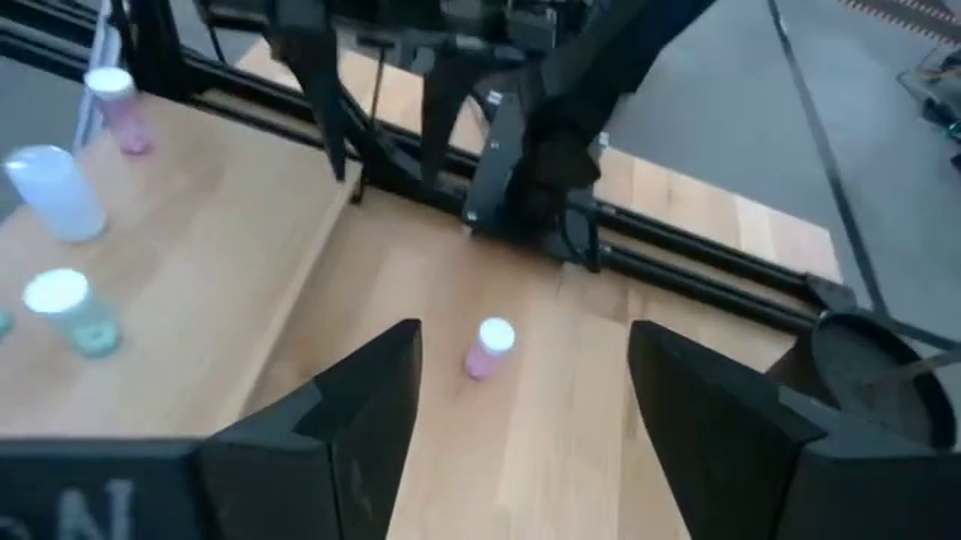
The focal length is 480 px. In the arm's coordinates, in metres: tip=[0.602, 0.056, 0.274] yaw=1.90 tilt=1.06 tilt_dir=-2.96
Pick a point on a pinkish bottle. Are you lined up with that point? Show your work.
Pinkish bottle: pixel (108, 81)
Going straight down, the gripper lands at: (408, 535)
Error right in the picture ≈ -0.243 m
Error up in the picture ≈ 0.253 m
Picture right, in the arm's axes = (cos(yaw), sin(yaw)) = (cos(1.90), sin(1.90)) = (-0.323, 0.946)
Picture up, in the arm's axes = (-sin(yaw), cos(yaw)) = (-0.946, -0.323)
Move = error right · picture right + error up · picture up = -0.243 · (-0.323, 0.946) + 0.253 · (-0.946, -0.323) = (-0.161, -0.312) m
New position = tip + move = (0.602, 0.056) + (-0.161, -0.312) = (0.441, -0.256) m
Length of the move = √((-0.161)² + (-0.312)²) = 0.351 m
Lined up (within 0.02 m)? 0.351 ≥ 0.02, so no
